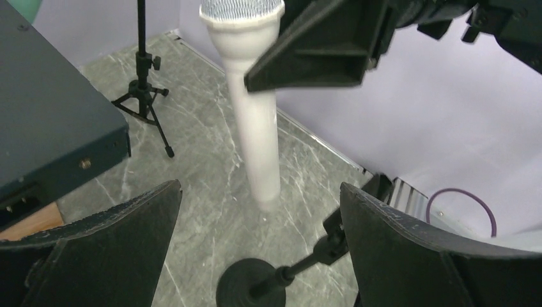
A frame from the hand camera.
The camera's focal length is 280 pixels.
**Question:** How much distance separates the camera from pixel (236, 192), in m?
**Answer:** 0.524 meters

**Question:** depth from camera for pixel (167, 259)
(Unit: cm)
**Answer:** 41.9 centimeters

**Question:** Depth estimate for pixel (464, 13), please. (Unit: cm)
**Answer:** 22.4 centimeters

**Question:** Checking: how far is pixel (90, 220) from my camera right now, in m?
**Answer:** 0.092 meters

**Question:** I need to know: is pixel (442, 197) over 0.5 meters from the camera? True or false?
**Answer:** true

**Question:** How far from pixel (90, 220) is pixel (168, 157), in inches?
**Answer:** 17.5 inches

